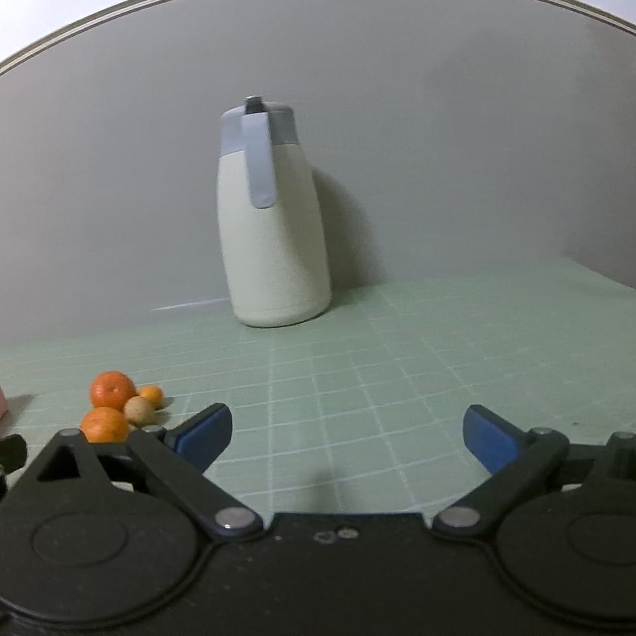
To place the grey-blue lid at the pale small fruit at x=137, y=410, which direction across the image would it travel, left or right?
left

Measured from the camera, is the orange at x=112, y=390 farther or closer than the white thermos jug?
closer

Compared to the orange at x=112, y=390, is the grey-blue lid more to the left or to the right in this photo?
right

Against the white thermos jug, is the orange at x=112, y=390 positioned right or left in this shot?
left

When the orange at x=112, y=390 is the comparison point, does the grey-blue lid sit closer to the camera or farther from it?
farther

